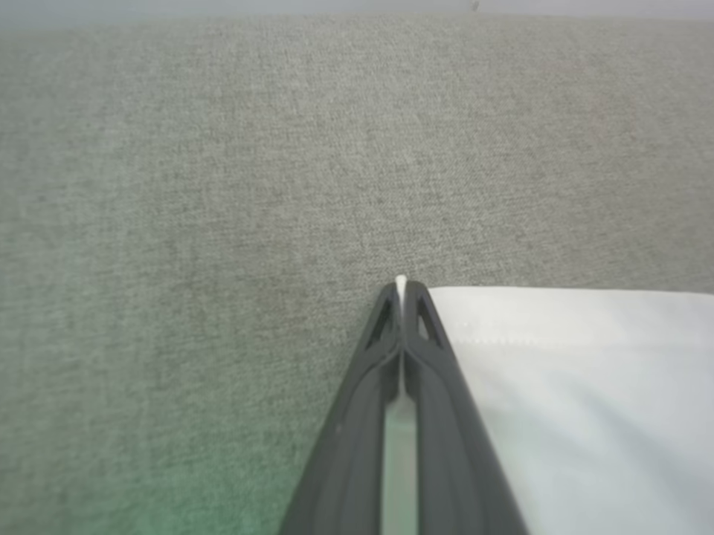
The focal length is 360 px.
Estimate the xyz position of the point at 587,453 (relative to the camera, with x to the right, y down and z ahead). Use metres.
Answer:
(0.060, 0.049, 0.084)

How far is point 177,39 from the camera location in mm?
128

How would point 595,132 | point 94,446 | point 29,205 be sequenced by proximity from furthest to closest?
1. point 595,132
2. point 29,205
3. point 94,446

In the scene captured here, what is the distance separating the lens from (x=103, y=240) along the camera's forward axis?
9.4 centimetres

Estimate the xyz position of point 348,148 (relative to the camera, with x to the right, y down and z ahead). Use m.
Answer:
(-0.002, -0.037, 0.113)

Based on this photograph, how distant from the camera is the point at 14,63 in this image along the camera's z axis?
12.1 cm

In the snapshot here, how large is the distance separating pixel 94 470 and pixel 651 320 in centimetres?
14.6

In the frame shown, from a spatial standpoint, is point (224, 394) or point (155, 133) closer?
point (224, 394)

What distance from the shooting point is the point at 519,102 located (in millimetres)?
126

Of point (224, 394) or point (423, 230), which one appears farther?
point (423, 230)

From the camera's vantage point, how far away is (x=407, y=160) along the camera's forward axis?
11.3cm

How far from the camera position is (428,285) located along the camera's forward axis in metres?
0.10

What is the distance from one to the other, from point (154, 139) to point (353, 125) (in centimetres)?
5.8

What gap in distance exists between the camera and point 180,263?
0.09 metres

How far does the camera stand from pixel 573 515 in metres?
0.08

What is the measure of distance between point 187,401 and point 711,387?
0.14m

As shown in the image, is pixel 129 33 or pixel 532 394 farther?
pixel 129 33

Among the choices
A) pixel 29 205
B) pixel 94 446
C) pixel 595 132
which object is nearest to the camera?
pixel 94 446

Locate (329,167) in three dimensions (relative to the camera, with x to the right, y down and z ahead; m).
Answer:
(-0.008, -0.030, 0.109)

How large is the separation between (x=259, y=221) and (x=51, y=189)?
54 mm

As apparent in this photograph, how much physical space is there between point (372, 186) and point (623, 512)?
0.11 m

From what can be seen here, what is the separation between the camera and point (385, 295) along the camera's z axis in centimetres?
9.2

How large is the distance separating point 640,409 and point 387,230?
8.6 cm
